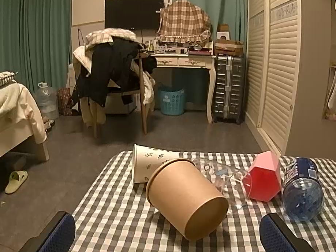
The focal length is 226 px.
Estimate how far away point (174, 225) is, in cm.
26.9
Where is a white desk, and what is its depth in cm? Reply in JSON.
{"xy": [186, 62], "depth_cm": 205.8}
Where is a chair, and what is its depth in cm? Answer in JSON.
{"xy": [144, 109], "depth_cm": 185.4}
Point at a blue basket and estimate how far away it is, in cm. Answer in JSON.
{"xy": [172, 101], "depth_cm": 241.7}
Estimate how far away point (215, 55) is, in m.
2.100
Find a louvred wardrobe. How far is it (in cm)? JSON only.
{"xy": [274, 46], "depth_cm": 144.6}
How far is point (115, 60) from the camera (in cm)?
139.6
